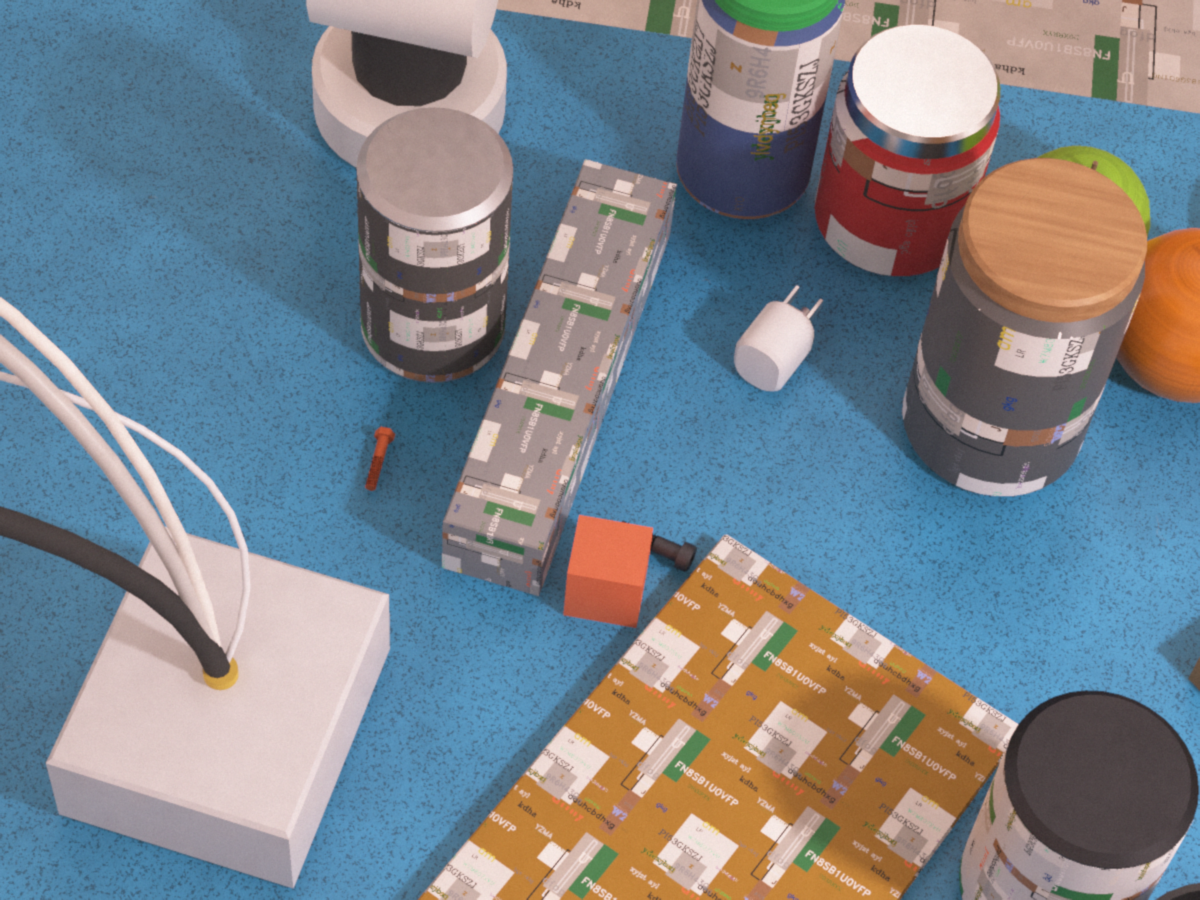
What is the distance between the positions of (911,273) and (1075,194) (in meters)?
0.159

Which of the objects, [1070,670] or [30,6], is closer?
[1070,670]

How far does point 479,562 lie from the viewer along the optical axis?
46.04 inches

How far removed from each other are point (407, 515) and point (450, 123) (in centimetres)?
17.3

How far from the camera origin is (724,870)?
1.104 meters

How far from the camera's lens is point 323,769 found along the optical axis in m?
1.088

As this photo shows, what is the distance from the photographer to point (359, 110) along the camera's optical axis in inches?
50.09

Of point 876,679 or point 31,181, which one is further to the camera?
point 31,181

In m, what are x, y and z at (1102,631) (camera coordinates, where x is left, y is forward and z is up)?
(-0.219, 1.186, -0.079)

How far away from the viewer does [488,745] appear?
3.739 ft

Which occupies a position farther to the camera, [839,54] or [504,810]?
[839,54]

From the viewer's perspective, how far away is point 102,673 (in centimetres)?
109.0

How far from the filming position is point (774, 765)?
3.708ft

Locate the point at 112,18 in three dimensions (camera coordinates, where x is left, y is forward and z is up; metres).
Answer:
(0.239, 1.339, 0.212)

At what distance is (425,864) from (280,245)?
1.048 ft

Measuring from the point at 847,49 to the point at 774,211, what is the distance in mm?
1176

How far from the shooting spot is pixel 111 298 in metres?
1.250
